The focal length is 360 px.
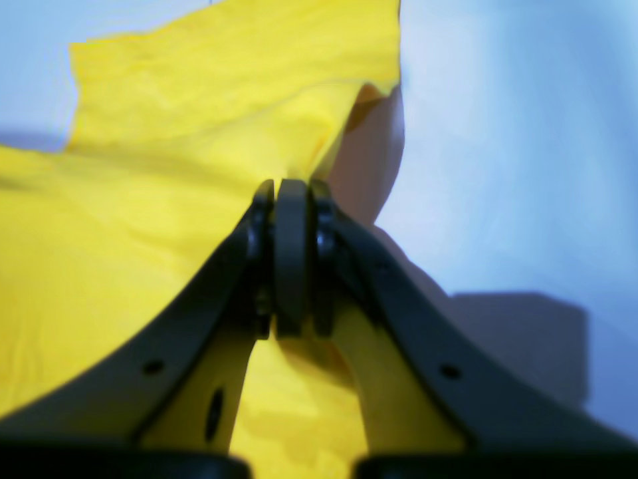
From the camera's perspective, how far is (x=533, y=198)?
147 mm

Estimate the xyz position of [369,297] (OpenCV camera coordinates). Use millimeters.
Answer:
(11, 12, 77)

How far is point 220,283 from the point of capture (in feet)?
0.252

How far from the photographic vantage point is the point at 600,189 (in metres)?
0.140

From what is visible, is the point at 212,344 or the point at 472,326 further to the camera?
the point at 472,326

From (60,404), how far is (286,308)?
52 millimetres

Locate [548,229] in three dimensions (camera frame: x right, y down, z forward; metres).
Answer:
(0.088, -0.004, 0.145)

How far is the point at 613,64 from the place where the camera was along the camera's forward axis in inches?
5.51

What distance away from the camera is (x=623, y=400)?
0.131m

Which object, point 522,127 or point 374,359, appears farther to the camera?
point 522,127

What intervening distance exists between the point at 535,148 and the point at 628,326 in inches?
2.85

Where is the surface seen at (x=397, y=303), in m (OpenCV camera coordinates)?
(0.015, 0.013, 0.073)

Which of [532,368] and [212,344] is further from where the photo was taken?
[532,368]

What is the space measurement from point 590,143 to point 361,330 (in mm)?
124

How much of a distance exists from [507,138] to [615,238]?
53mm

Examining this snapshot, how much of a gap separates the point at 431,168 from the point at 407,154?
0.013 m

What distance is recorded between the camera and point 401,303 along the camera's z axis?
0.239 ft

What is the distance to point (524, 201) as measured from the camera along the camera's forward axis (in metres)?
0.149

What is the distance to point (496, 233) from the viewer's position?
0.150 m

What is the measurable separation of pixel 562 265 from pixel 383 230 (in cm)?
6.8

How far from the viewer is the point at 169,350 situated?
0.198 feet
